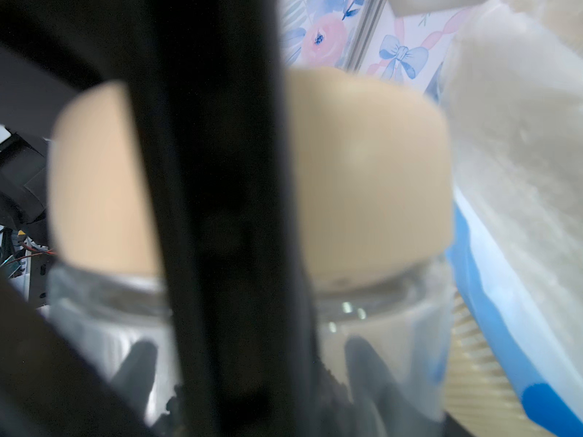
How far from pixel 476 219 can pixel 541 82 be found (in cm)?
5.3

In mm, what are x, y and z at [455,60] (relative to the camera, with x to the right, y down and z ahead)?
(89, -81, 149)

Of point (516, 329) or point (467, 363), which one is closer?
point (516, 329)

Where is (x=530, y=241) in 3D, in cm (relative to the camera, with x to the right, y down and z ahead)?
(9.0, 0.8, 10.8)

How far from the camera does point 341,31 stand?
0.692 meters

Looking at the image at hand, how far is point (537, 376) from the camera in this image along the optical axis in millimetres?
97

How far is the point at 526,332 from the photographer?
10.2cm

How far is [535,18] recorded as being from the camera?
0.115 meters

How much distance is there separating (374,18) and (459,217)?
76.5cm

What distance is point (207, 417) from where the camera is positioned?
58mm

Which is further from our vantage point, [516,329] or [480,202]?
[480,202]

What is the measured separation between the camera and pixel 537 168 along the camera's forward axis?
0.108 metres

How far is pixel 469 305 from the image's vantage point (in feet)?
0.387

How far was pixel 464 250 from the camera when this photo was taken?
0.122 metres

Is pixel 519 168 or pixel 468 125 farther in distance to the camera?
pixel 468 125

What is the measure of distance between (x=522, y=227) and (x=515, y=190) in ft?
0.047

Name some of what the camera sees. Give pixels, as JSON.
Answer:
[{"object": "jar", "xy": [378, 341]}]
